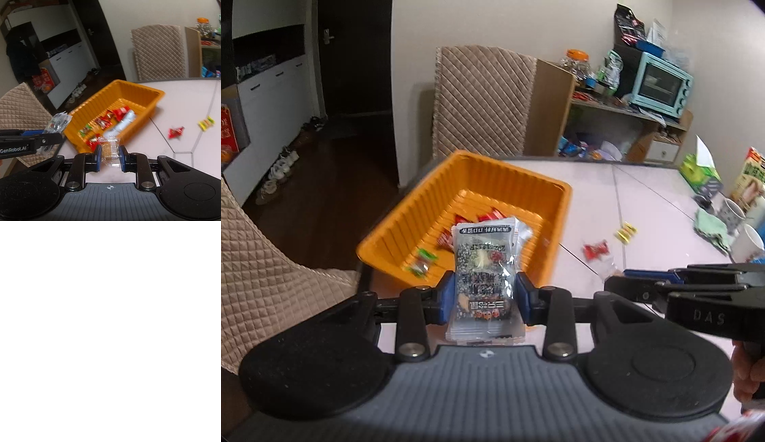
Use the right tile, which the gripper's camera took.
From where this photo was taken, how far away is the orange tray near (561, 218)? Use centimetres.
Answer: 34.7 cm.
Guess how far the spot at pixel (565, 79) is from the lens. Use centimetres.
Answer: 90.0 cm.
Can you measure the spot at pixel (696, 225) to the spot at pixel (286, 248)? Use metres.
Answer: 1.846 m.
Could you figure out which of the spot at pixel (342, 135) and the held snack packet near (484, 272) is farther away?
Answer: The spot at pixel (342, 135).
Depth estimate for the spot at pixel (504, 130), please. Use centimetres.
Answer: 113.3 cm.
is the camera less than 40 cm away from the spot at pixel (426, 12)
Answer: No.
